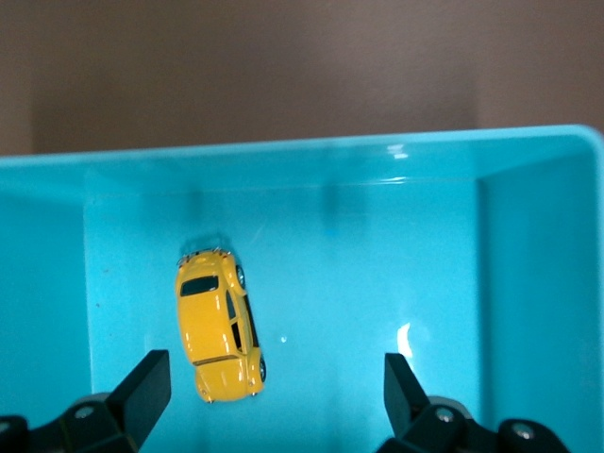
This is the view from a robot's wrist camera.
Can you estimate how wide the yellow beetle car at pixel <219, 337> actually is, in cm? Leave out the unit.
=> 5
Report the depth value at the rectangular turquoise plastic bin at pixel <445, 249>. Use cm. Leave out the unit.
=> 26
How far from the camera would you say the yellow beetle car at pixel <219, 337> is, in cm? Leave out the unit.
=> 23
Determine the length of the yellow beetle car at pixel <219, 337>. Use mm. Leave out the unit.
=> 101
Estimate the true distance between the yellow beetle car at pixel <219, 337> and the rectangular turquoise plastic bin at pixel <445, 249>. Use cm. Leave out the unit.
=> 16
